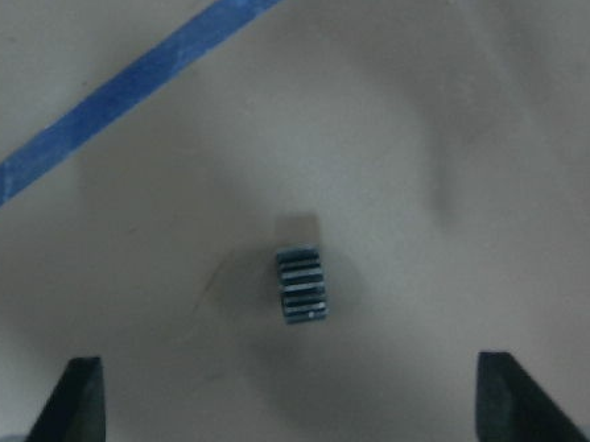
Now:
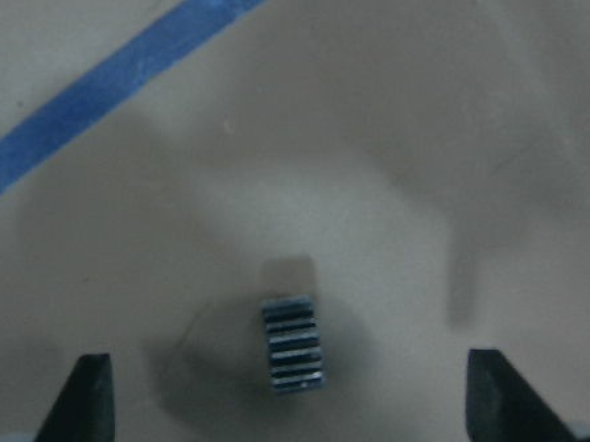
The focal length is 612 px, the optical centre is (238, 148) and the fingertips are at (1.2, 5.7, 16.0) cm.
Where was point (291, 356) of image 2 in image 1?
[300, 289]
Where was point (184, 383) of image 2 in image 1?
[210, 321]
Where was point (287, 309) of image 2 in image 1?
[297, 253]
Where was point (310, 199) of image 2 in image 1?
[316, 165]
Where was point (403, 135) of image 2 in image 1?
[391, 111]
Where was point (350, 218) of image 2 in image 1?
[349, 181]
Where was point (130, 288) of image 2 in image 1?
[167, 239]
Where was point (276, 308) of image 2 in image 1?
[288, 253]
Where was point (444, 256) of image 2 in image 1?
[427, 214]
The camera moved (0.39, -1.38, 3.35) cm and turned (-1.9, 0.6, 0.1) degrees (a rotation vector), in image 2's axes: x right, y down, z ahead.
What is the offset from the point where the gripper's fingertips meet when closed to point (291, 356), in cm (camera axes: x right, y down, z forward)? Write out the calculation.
In image 1: (300, 289)
Lens distortion: small
With the camera's turn undone = (300, 289) rotated by (1.9, -0.6, -0.1) degrees = (293, 268)
Disparity in y = 268 - 356 = -88 px
Pixels from centre = 268 - 148 = 120 px
Depth = (focal length · move down - pixels from centre · move ahead) / disparity = (612 · (-1.38) - 120 · 3.35) / (-88) = (-844.56 - 402) / (-88) = -1246.56 / (-88) = 14.2 cm
Right of the camera = (x - centre x) · depth / focal length = (291 - 238) · 14.2 / 612 = 1.2 cm
Down from the camera = (y - centre y) · depth / focal length = (356 - 148) · 14.2 / 612 = 4.8 cm
From the fingertips = (right, down, depth) - fingertips = (1.2, 4.8, 14.2) - (1.2, 5.7, 16.0) = (0.0, -0.9, -1.8) cm
Is that point where the fingertips would close? maybe
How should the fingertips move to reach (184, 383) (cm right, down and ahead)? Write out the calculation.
In image 1: (210, 321)
Lens distortion: small
With the camera's turn undone = (210, 321) rotated by (1.9, -0.6, -0.1) degrees = (204, 299)
Disparity in y = 299 - 383 = -84 px
Pixels from centre = 299 - 148 = 151 px
Depth = (focal length · move down - pixels from centre · move ahead) / disparity = (612 · (-1.38) - 151 · 3.35) / (-84) = (-844.56 - 505.85) / (-84) = -1350.41 / (-84) = 16.1 cm
Right of the camera = (x - centre x) · depth / focal length = (184 - 238) · 16.1 / 612 = -1.4 cm
Down from the camera = (y - centre y) · depth / focal length = (383 - 148) · 16.1 / 612 = 6.2 cm
From the fingertips = (right, down, depth) - fingertips = (-1.4, 6.2, 16.1) - (1.2, 5.7, 16.0) = (-2.6, 0.5, 0.1) cm
Is that point where the fingertips would close? maybe
